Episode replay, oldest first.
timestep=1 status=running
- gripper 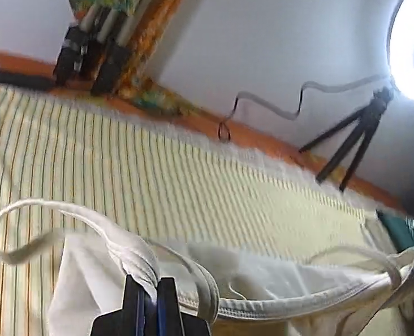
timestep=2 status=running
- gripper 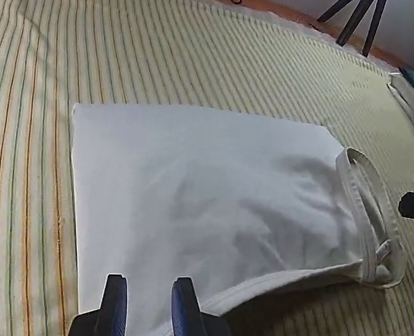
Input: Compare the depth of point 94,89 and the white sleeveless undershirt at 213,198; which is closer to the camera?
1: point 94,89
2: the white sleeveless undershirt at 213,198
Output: 2
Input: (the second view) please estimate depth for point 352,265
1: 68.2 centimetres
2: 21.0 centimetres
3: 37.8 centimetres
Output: 2
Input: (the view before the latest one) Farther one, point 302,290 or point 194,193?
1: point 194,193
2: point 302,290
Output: 1
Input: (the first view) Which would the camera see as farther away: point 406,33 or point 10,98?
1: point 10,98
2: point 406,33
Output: 2
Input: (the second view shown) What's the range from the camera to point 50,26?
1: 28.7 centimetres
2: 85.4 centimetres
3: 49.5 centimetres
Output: 1
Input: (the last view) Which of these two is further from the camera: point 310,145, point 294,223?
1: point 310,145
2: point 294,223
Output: 1
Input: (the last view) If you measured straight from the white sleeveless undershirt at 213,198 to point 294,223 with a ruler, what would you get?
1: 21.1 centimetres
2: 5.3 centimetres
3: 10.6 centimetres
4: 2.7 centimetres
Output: 2
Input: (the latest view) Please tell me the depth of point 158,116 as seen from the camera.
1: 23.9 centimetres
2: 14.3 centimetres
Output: 1
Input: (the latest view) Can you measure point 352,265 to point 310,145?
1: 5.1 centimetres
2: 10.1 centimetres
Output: 2
